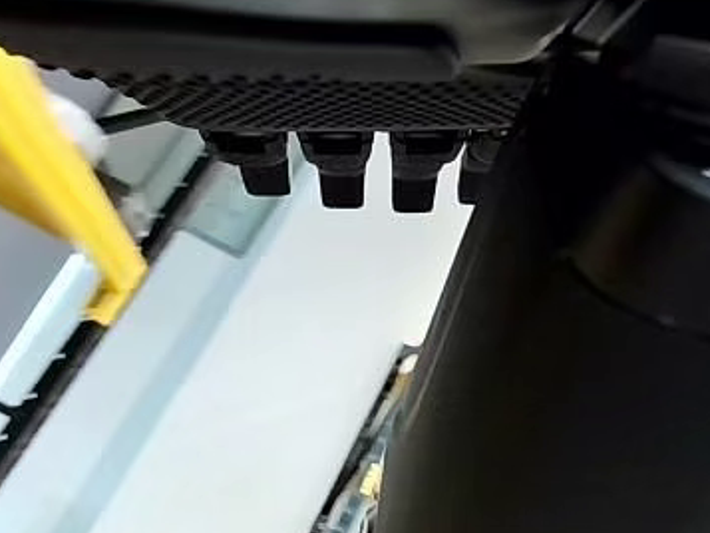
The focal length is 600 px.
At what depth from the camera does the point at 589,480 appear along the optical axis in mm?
69

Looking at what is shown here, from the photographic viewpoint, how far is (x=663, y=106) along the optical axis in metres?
0.057

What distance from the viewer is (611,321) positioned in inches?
2.35

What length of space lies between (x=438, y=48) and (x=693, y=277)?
0.033 metres

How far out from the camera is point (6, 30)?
62 mm

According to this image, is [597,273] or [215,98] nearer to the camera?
[597,273]

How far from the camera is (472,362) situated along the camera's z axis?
71 millimetres

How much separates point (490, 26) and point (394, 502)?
0.064 meters

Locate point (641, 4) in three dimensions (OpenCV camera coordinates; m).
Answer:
(0.027, -0.025, 0.055)

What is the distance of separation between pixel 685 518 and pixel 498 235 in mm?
40

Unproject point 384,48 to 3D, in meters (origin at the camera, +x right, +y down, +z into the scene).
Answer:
(0.003, -0.022, 0.060)

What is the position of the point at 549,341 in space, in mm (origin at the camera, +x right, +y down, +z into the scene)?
(20, 8, 63)

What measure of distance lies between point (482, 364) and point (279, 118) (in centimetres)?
5.2

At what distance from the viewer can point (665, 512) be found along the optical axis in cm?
6.9

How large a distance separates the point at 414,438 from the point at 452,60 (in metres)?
0.050

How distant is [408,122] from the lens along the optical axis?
98mm

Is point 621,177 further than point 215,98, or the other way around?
point 215,98

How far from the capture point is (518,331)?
0.065 m

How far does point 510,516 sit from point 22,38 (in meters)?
0.076

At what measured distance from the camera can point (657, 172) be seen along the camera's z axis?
53 mm
